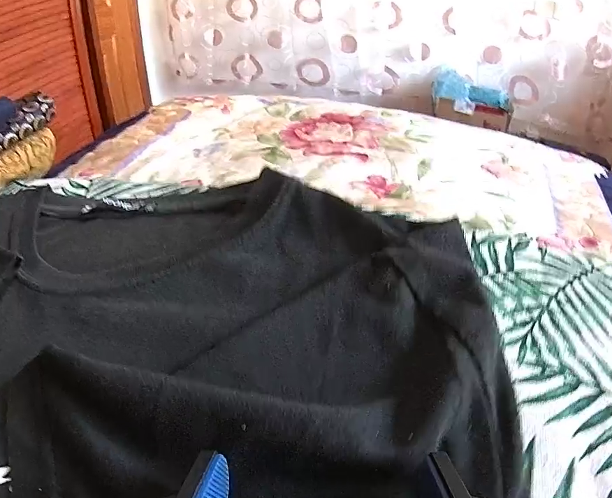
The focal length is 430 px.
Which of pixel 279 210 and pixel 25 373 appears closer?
pixel 25 373

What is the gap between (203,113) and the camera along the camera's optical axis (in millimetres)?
1195

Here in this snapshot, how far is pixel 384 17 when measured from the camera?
160.8cm

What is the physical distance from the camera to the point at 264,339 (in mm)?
150

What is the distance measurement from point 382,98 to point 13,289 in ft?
5.985

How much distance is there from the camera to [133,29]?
6.064 feet

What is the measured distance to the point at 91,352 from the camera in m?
0.148

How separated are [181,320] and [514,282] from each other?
14.8 centimetres

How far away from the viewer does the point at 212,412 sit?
0.114 m

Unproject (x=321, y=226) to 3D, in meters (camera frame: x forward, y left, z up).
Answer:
(0.199, -0.007, 0.010)

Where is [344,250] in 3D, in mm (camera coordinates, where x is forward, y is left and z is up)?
(186, -16, 0)

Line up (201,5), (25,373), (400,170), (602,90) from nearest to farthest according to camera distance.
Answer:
(25,373) < (400,170) < (602,90) < (201,5)

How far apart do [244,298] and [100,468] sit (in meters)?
0.084

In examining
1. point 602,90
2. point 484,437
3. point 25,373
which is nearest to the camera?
point 484,437

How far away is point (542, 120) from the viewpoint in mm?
1580

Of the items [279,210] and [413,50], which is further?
[413,50]

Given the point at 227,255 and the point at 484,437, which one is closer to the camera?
the point at 484,437

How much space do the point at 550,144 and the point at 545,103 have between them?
0.593 ft

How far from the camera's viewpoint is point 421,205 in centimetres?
77.0

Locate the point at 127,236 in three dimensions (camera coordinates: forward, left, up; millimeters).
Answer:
(216, 93, 10)

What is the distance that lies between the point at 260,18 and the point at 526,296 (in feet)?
6.319

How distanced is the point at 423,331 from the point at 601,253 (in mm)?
723

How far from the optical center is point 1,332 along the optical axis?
6.22 inches
